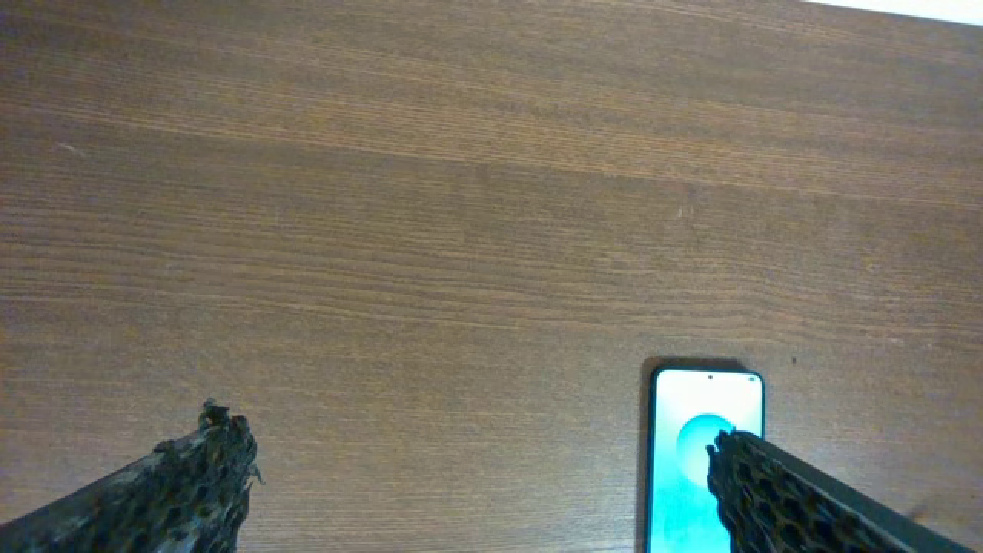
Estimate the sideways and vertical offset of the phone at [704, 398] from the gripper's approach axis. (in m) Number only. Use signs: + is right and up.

(0.138, -0.140)

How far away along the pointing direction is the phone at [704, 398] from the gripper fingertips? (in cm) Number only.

18.4

